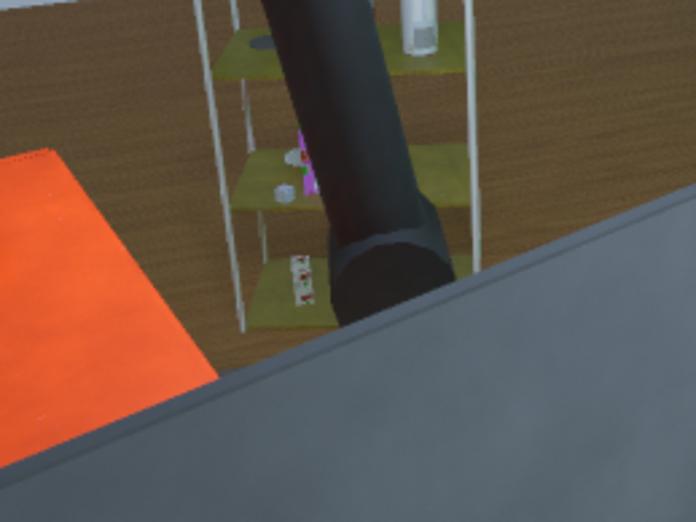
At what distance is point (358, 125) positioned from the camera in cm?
89.8

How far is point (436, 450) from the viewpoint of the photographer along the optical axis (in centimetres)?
36.2

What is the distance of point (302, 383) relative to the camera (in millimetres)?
321

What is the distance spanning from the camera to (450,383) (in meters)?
0.354

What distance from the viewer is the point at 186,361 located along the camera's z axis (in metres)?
0.606
